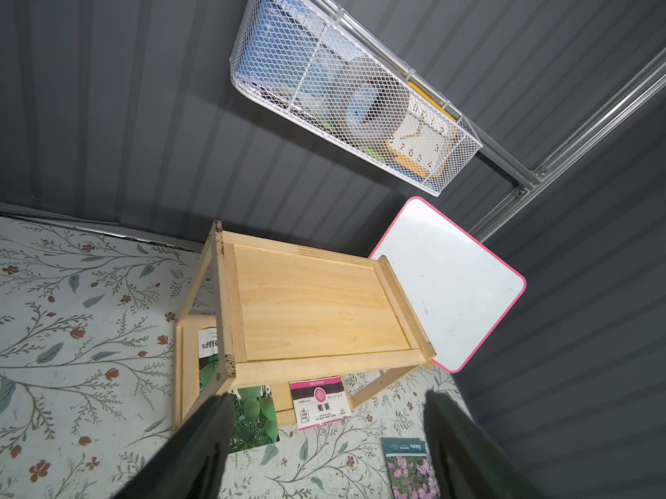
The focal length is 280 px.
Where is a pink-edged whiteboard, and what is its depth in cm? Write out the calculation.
Pixel: (462, 288)
Endpoints: (380, 240), (492, 329)
Span in the image = sqrt((492 - 380)^2 + (329 - 240)^2) = 143 px
Physical span: about 34.2 cm
Distance = focal length * physical span / span in the image = 280 * 34.2 / 143 = 67.0 cm
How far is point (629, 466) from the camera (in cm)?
53.1
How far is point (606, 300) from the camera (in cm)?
59.7
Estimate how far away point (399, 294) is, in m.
0.467
